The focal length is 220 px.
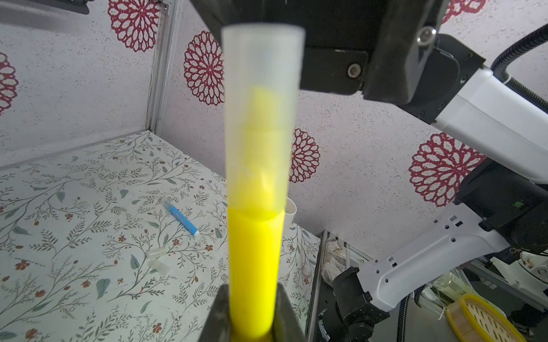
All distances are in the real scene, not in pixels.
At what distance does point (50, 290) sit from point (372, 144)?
73.4 centimetres

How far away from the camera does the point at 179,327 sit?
350 millimetres

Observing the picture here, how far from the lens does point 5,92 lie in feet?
1.306

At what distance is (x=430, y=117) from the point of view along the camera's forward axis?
0.227m

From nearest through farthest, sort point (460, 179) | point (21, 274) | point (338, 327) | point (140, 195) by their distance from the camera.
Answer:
point (338, 327) < point (21, 274) < point (140, 195) < point (460, 179)

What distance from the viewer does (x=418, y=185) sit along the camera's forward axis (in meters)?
0.634

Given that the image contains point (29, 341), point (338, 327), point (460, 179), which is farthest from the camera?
point (460, 179)

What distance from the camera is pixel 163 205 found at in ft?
1.738

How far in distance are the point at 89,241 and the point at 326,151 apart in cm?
60.6

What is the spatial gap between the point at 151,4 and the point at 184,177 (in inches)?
19.12

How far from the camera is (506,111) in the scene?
22.4cm

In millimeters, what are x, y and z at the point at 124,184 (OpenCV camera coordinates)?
(-380, 32, 525)

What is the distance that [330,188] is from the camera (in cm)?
70.8

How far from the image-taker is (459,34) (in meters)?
0.515

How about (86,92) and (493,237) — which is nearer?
(493,237)

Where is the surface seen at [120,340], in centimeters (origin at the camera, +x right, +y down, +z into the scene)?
(-22.5, 23.3, 30.3)

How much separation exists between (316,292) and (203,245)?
0.456 metres

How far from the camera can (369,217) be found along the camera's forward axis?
27.57 inches

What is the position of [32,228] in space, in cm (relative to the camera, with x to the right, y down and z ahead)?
(-43.5, 9.7, 35.9)

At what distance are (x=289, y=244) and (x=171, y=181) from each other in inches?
14.76

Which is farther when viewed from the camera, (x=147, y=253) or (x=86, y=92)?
(x=86, y=92)

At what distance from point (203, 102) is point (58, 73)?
0.379 m

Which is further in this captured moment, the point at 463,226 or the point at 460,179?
the point at 460,179
